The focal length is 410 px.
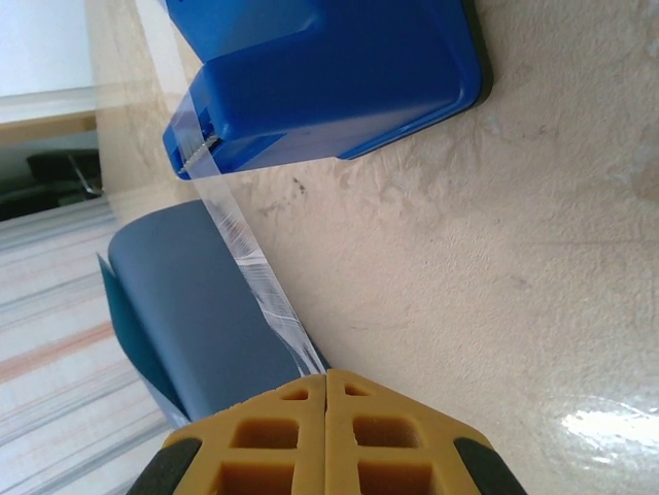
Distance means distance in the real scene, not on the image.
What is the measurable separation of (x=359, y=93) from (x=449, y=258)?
6.8 centimetres

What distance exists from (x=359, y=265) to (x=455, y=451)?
4.51 inches

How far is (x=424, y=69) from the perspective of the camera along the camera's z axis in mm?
88

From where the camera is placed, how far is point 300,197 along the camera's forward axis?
0.194 m

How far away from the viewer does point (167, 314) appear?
0.743 feet

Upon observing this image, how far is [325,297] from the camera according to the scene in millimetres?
206

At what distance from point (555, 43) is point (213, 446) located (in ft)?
0.331

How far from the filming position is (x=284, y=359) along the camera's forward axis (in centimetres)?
22.8

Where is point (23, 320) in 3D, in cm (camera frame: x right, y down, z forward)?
(-57.3, 14.1, 75.7)

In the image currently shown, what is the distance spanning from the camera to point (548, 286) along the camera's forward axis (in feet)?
0.345

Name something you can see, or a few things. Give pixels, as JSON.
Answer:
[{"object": "tape strip", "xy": [252, 268]}]

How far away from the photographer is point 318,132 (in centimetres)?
8.7

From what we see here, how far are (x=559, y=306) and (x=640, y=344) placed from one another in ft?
0.060

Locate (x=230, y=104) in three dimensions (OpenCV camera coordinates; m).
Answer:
(-0.017, -0.024, 0.070)

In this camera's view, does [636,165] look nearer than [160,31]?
Yes

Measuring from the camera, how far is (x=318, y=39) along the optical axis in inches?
3.02

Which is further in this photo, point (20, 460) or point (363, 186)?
point (20, 460)

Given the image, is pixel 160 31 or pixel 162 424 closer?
pixel 160 31
